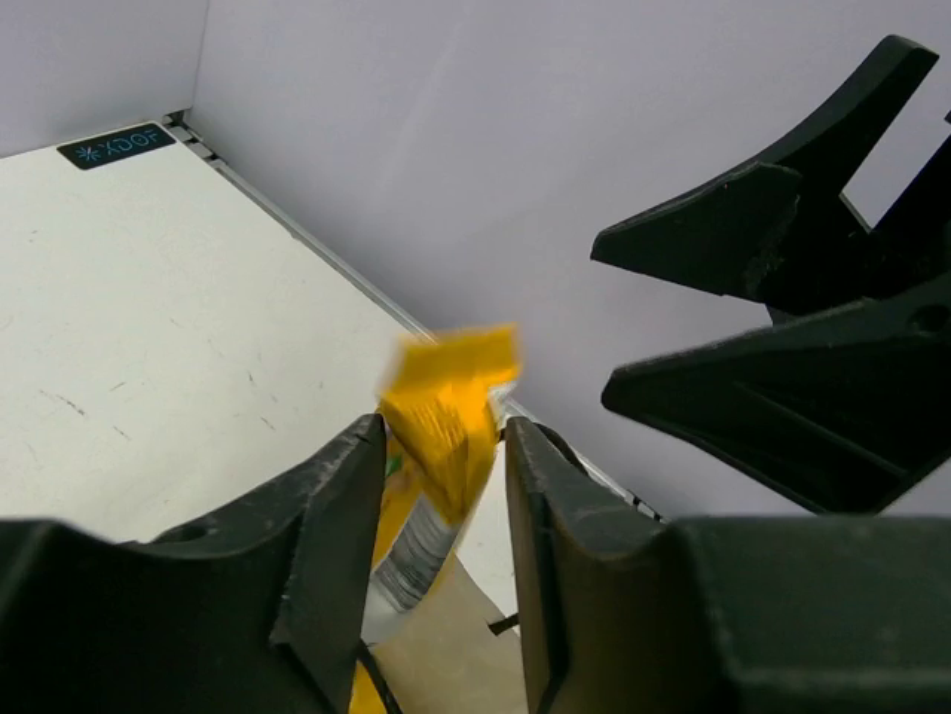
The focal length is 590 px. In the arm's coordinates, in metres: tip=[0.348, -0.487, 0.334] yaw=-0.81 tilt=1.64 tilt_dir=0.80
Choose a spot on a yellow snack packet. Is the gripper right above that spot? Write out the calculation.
Yellow snack packet: at (440, 409)
Where the gripper would land: (443, 428)
Gap right in the picture: about -0.004 m
Gap up in the picture: about 0.001 m
Picture right, in the arm's axes = (cos(yaw), sin(yaw)) = (cos(-0.81), sin(-0.81)) = (0.689, -0.724)
Picture up, in the arm's axes = (-sin(yaw), cos(yaw)) = (0.724, 0.689)
Move = gap right * picture right + gap up * picture up = -0.004 * (0.689, -0.724) + 0.001 * (0.724, 0.689) = (-0.002, 0.004) m
Goal = tip + move = (0.348, -0.487) + (-0.002, 0.004) = (0.346, -0.483) m
Distance to move = sqrt((-0.002)^2 + 0.004^2) = 0.004 m
Lined up (within 0.02 m)? 0.004 < 0.02, so yes
